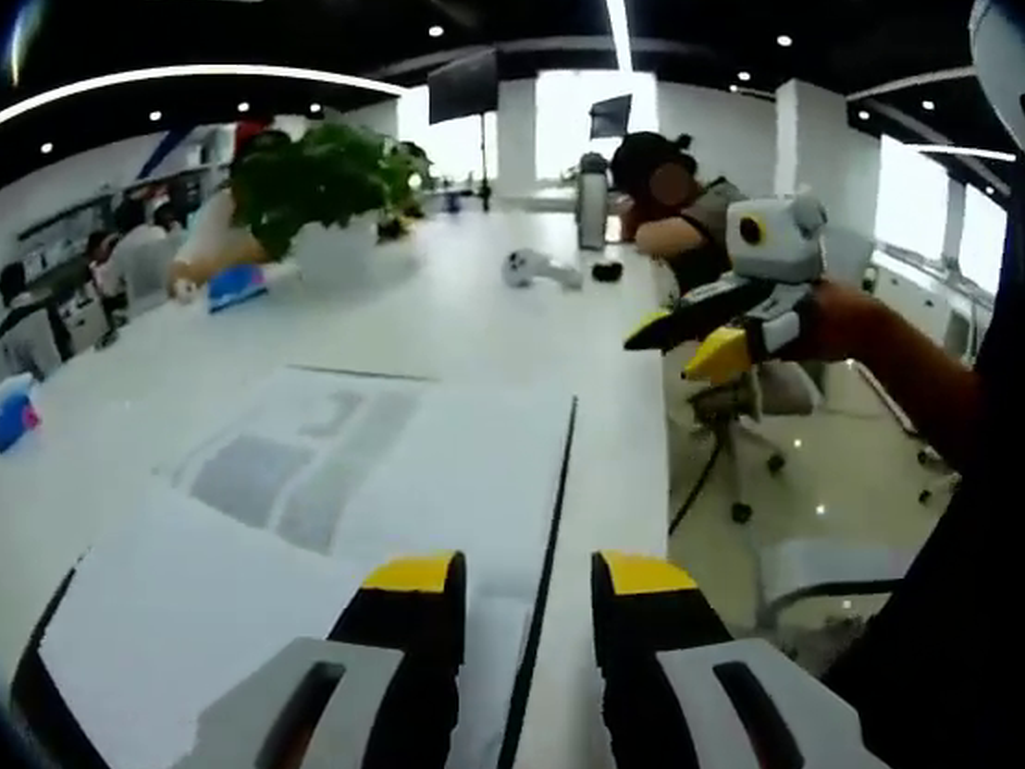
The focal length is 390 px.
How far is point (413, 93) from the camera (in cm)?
431.7
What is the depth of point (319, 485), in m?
0.21
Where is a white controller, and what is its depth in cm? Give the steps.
Location: (526, 263)
Opposite edges: (504, 267), (580, 271)
Size in pixels = sqrt((580 - 504)^2 + (271 - 267)^2) = 76 px
Physical size ≈ 11.7 cm
Depth = focal length * physical size / size in pixels = 390 * 11.7 / 76 = 60.0 cm
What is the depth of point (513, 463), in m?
0.24
